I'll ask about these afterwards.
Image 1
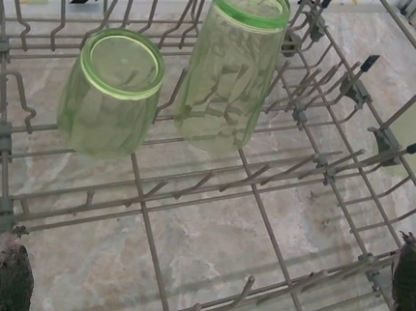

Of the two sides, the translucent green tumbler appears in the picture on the left.
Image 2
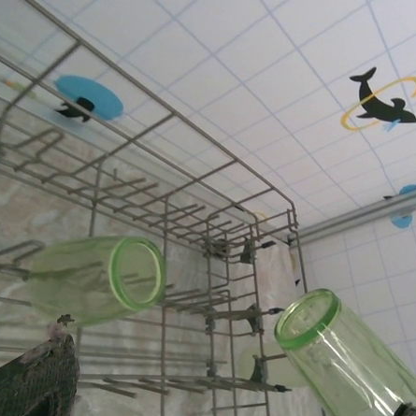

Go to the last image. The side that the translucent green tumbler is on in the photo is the right.
